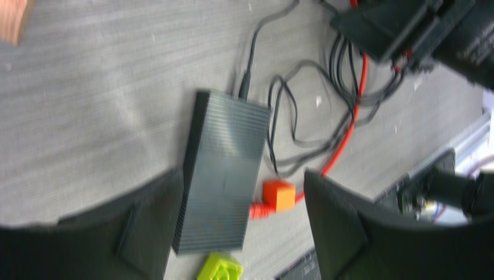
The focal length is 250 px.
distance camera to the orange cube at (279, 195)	257mm
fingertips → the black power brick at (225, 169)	70mm
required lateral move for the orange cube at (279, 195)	Right
